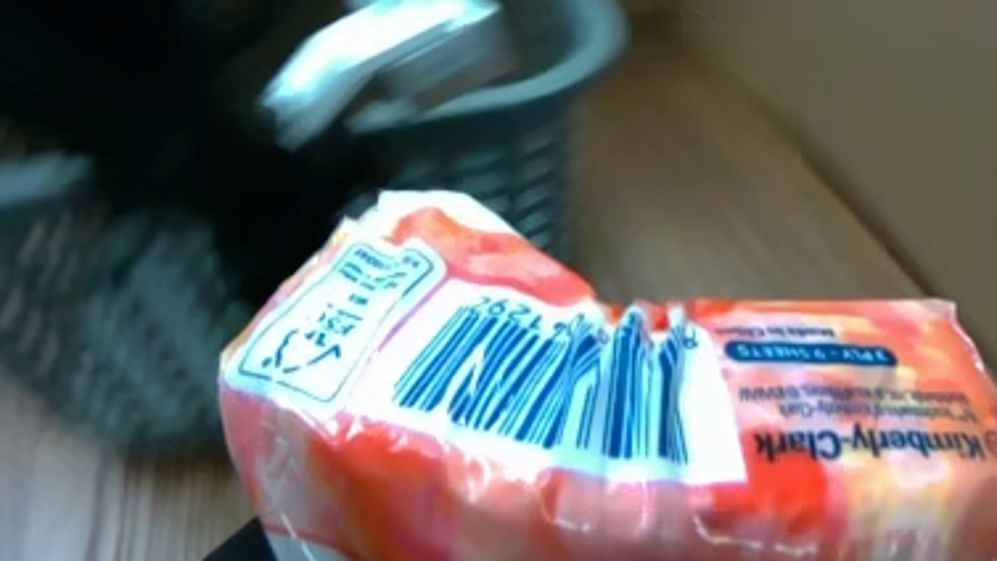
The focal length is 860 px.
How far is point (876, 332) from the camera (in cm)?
7.4
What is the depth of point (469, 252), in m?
0.081
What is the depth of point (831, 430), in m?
0.065
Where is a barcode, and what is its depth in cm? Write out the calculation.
Location: (564, 385)
Opposite edges: (408, 366), (679, 389)
Span in pixels = sqrt((679 - 408)**2 + (389 - 366)**2) = 272 px
Actual span ~ 2.2 cm
Distance from the camera = focal length * actual span / span in pixels = 860 * 2.2 / 272 = 7.0 cm
